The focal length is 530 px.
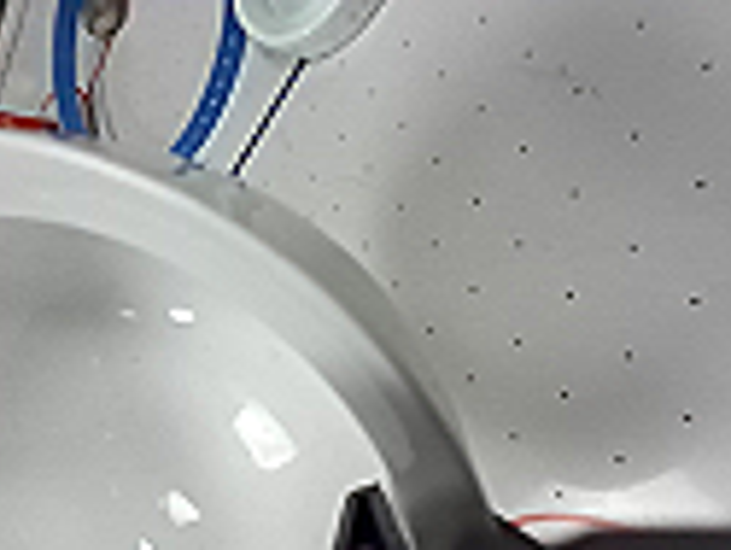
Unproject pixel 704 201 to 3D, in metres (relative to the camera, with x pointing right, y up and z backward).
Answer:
(0.100, 0.022, -0.164)

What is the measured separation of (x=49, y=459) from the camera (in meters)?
0.16

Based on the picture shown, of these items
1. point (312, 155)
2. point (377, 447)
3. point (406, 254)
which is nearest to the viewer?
point (377, 447)

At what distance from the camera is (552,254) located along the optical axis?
191mm

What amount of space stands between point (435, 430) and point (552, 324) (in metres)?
0.11

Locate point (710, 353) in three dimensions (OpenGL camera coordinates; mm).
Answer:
(101, -23, -163)

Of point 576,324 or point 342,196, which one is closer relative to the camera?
point 576,324

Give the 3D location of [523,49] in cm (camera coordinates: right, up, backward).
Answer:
(5.8, 8.3, -19.9)

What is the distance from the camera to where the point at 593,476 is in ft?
0.60

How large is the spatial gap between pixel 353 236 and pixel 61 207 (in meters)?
0.16

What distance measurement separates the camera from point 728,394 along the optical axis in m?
0.16

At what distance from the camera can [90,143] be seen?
9.2cm

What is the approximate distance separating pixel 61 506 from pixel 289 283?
0.13 metres

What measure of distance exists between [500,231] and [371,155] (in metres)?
0.07

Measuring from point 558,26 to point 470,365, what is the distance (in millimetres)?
127

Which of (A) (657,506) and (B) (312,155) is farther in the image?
(B) (312,155)

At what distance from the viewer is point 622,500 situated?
0.18 meters

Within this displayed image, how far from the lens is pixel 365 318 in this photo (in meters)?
0.09

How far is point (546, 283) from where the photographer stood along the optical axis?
0.19 meters

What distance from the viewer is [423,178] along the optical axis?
0.731ft

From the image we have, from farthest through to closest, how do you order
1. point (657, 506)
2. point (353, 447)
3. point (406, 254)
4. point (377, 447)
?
point (406, 254) → point (657, 506) → point (353, 447) → point (377, 447)

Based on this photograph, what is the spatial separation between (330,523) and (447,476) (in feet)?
0.21

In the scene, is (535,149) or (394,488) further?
(535,149)
